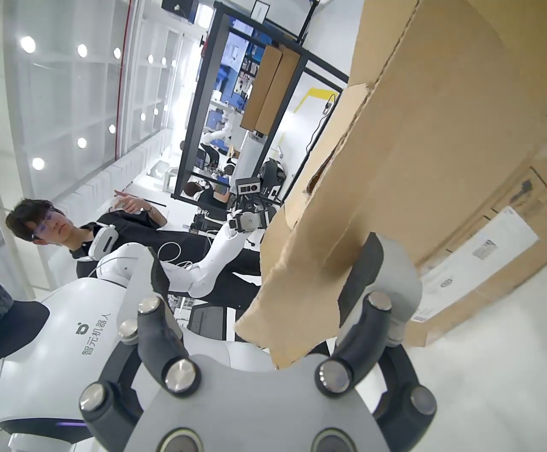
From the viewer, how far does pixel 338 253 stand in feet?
0.424

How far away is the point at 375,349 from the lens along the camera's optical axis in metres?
0.062

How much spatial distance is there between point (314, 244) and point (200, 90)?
0.858m

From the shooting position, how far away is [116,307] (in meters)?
0.395

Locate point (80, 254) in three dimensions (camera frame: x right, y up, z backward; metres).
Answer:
(-0.785, -0.111, -0.857)

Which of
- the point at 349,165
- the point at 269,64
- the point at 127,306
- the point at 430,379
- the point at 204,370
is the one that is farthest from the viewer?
the point at 269,64

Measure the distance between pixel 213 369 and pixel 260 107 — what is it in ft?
3.025

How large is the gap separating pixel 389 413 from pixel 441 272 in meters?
0.151

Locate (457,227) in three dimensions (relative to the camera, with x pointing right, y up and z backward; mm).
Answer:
(135, 0, -137)

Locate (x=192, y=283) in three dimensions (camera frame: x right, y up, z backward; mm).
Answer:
(-270, -209, -775)

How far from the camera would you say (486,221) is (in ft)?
0.435

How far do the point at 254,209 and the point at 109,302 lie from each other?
0.366m

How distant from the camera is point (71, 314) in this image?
1.172 feet

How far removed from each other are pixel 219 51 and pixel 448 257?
97.1 centimetres

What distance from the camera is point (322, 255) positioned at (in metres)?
0.130

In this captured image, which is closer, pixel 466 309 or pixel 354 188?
pixel 354 188

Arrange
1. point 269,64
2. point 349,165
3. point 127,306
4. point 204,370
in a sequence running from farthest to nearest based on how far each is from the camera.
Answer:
point 269,64, point 349,165, point 127,306, point 204,370

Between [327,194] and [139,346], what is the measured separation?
0.352 feet

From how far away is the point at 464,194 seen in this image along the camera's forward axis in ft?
0.403

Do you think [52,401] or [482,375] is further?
[52,401]

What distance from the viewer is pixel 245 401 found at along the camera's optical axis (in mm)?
55

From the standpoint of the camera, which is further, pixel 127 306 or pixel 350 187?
pixel 350 187

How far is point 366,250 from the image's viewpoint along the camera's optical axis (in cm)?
9.3
